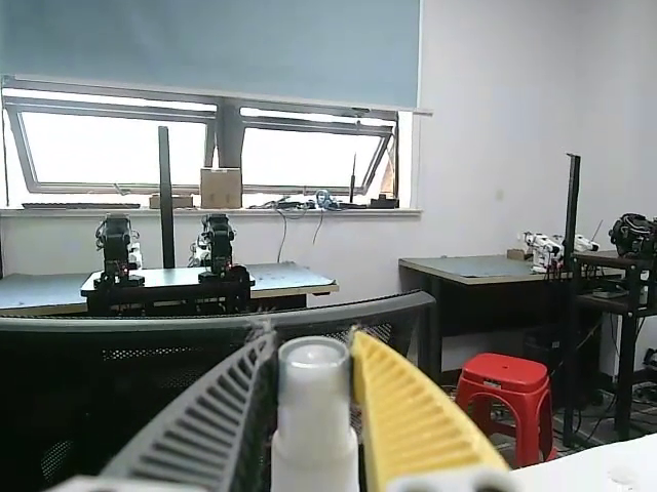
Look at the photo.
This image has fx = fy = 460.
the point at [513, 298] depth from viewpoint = 2.45 metres.
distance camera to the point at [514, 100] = 2.58 metres.
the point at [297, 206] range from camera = 2.29 metres.
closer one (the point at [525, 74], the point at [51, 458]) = The point at [51, 458].
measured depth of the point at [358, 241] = 2.37 metres.
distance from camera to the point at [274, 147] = 2.32 metres.
